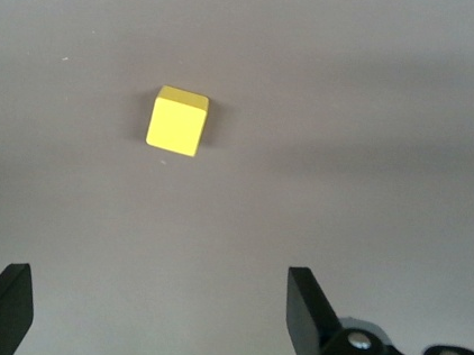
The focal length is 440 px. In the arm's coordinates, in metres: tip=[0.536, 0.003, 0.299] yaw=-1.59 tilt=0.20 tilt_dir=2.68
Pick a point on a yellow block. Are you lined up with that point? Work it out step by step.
Yellow block: pixel (181, 111)
Where the gripper would land: (203, 91)
Gap right in the picture ≈ -0.019 m
Gap up in the picture ≈ -0.008 m
Picture right, in the arm's axes = (cos(yaw), sin(yaw)) = (cos(-1.59), sin(-1.59)) = (-0.019, -1.000)
Picture up, in the arm's axes = (-sin(yaw), cos(yaw)) = (1.000, -0.019)
Move = gap right × picture right + gap up × picture up = -0.019 × (-0.019, -1.000) + (-0.008) × (1.000, -0.019) = (-0.008, 0.019) m
New position = tip + move = (0.536, 0.003) + (-0.008, 0.019) = (0.528, 0.022) m
Distance to move = √((-0.008)² + 0.019²) = 0.021 m
Lined up (within 0.02 m)? 0.021 ≥ 0.02, so no
